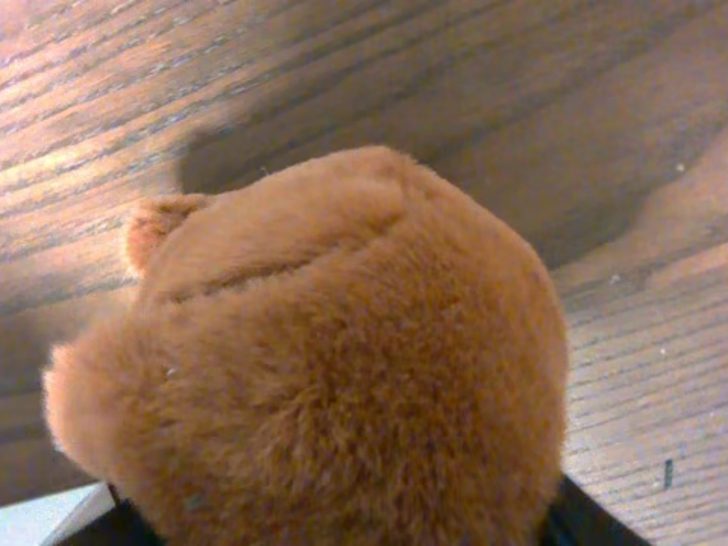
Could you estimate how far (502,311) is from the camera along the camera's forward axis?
0.071 meters

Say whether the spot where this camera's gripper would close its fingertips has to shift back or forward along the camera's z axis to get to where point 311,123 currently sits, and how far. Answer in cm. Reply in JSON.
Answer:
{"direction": "forward", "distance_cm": 3.1}

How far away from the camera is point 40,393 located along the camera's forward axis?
14.7 centimetres

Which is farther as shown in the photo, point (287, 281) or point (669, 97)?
point (669, 97)

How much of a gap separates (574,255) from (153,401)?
0.105m

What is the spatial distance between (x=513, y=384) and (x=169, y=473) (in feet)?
0.153

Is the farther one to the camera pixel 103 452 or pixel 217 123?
pixel 217 123

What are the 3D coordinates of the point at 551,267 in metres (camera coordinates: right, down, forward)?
(0.049, -0.001, 0.128)

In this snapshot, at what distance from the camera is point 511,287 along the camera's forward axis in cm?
7.3

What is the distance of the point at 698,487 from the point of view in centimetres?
13.6

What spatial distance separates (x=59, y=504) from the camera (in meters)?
0.154

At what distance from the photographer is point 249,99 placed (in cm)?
12.6

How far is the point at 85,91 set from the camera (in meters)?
0.129

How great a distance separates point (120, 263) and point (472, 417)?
0.112m

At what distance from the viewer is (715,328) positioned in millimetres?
127

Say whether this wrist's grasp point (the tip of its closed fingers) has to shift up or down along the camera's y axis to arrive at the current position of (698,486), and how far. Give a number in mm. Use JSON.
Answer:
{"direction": "down", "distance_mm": 25}

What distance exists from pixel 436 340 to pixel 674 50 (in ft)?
0.330

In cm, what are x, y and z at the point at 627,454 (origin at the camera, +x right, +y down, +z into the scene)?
(7.3, 5.0, 13.6)

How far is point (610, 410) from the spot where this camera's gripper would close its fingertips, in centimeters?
7.8

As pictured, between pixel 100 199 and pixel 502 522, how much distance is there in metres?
0.126

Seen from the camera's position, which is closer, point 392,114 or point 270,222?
point 270,222

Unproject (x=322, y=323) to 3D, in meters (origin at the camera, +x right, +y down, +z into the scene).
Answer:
(-0.006, 0.007, 0.066)

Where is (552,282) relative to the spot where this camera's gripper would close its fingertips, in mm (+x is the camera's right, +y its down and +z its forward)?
(50, -32, 34)

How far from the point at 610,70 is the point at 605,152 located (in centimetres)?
1.9

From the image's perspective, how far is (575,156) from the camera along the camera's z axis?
0.400 ft
